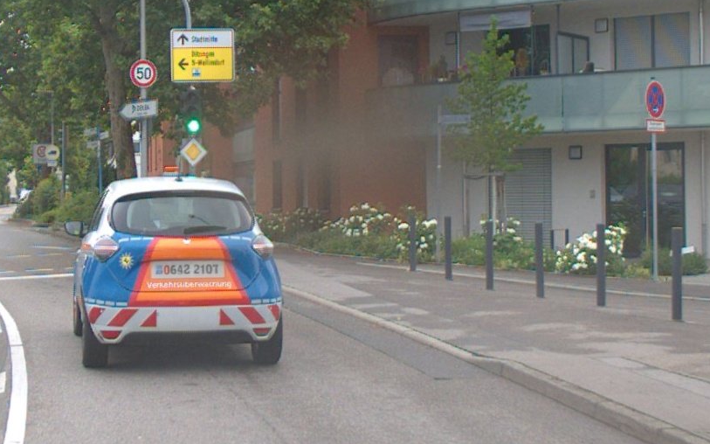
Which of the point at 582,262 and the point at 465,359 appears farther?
the point at 582,262

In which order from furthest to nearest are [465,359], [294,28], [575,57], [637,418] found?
[575,57], [294,28], [465,359], [637,418]

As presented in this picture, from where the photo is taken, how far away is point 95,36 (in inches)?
1515

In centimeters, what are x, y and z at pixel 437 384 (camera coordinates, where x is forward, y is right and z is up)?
(1095, 63, -118)

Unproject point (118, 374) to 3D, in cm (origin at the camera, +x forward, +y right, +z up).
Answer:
(1124, -190, -117)

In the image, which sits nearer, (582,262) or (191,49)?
(582,262)

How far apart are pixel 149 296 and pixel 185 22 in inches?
849

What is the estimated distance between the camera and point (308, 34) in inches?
1270

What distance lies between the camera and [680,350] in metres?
11.8

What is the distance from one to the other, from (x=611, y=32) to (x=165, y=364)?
24.7 metres

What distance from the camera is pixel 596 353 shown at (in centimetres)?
1183

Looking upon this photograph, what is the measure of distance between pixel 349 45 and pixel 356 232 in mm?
8303

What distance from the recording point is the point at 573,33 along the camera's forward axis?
1367 inches

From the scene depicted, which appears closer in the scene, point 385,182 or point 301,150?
point 385,182

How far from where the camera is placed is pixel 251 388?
10.8m

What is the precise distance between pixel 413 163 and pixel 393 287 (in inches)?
699

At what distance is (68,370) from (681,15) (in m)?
24.9

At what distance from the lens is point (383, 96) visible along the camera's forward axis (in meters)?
35.9

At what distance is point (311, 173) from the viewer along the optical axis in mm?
40409

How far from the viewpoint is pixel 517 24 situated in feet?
110

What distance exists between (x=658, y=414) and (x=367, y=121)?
28.0 m

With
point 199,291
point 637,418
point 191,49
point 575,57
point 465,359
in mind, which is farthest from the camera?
point 575,57

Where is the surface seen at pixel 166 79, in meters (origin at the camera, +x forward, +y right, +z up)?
(31.92, -4.30, 3.11)
